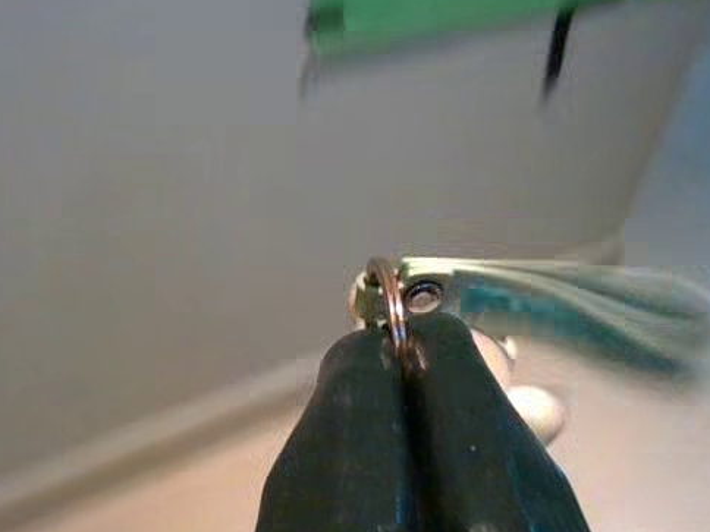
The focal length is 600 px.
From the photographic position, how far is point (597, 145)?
2.841 ft

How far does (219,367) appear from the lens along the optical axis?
79.1 centimetres

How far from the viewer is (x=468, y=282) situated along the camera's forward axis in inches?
4.29

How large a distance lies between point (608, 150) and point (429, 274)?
87.4 cm

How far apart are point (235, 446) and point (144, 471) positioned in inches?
4.95

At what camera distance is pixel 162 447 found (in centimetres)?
81.1

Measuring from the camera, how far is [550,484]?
62 mm

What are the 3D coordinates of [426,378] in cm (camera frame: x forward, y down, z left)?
(7.6, 1.5, -0.9)

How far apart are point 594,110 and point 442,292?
0.809 m

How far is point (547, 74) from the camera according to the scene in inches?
29.21

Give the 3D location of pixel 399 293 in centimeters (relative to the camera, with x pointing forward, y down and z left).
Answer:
(9.8, 0.5, -0.7)

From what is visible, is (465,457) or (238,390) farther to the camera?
(238,390)

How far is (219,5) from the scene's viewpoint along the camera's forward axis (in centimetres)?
49.4

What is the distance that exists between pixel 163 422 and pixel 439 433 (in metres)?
0.797

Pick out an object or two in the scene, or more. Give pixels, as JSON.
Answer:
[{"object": "keys", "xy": [518, 305]}]

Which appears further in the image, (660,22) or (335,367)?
(660,22)

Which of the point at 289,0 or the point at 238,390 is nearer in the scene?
the point at 289,0

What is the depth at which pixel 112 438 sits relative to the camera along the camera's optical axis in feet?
2.527
